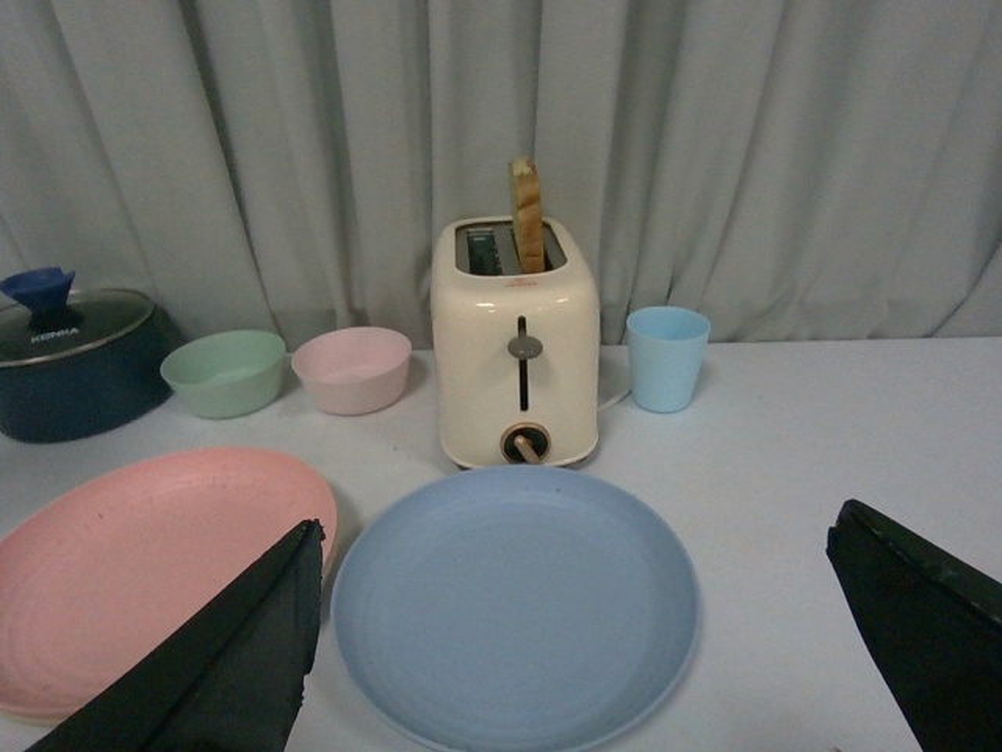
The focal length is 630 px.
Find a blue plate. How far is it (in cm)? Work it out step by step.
Location: (517, 607)
Endpoints: (332, 608), (699, 608)
Size in the image = 699 − 332 = 367 px
True size ≈ 22.2 cm
Distance from the camera = focal length × true size / size in the image = 630 × 22.2 / 367 = 38.1 cm
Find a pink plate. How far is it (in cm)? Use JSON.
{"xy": [127, 555], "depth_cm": 44.8}
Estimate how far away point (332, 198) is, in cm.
61.0
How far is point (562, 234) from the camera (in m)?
0.555
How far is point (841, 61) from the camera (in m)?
0.550
